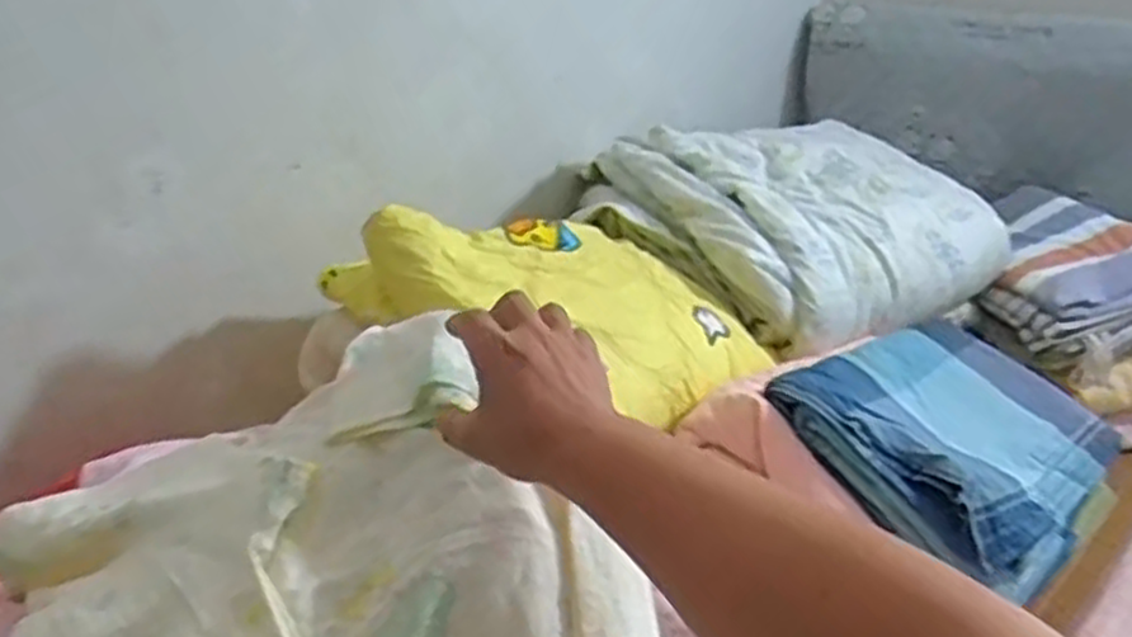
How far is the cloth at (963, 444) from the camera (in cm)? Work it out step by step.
Edges: (769, 382), (1068, 562)
Physical size ≈ 36.0 cm
Apparent size = √((1068 − 769)² + (562 − 382)²) = 349 px
Focal length ≈ 910 px
Distance = focal length × physical size ÷ apparent size = 910 × 36.0 ÷ 349 = 93.9 cm
